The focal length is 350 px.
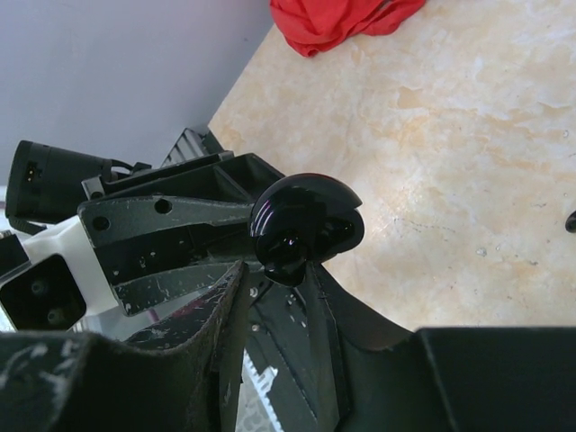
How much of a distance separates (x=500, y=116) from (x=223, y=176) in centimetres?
31.1

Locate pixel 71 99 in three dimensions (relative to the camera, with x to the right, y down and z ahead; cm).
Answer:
(-35.9, -19.8, 57.9)

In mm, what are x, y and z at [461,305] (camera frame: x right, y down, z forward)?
(172, 86, 348)

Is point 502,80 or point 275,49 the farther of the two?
point 275,49

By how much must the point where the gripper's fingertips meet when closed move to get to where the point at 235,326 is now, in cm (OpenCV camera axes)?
(-1.1, 1.0, -4.9)

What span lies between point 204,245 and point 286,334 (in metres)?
0.296

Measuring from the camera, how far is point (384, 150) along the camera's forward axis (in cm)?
43.4

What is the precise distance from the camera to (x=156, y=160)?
0.732 metres

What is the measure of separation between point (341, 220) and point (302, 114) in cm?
41.8

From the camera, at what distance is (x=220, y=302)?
3.73 inches

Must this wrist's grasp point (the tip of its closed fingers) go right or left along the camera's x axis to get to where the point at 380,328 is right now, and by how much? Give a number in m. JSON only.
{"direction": "right", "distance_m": 0.024}

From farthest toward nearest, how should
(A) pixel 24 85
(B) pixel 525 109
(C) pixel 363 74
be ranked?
(A) pixel 24 85 > (C) pixel 363 74 > (B) pixel 525 109

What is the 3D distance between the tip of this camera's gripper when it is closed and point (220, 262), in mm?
49

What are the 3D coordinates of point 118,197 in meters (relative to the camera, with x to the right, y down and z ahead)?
(-0.087, -0.011, 0.181)

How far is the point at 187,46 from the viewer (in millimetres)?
614

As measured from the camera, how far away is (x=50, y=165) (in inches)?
9.29

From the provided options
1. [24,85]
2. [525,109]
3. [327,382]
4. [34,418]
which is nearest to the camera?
[34,418]

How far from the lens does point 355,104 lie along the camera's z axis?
47.5 cm

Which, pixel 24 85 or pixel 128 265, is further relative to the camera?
pixel 24 85

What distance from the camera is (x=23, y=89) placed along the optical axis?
0.539 meters

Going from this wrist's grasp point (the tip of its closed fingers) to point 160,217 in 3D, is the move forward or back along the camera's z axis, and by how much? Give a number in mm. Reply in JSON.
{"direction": "forward", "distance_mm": 29}

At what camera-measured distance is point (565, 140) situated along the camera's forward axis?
318 millimetres

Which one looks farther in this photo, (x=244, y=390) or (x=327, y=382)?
(x=244, y=390)

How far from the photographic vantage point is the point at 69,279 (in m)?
0.194

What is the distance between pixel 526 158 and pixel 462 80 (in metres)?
0.115

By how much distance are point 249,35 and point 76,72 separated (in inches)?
11.97

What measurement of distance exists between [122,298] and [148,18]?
53.5 centimetres
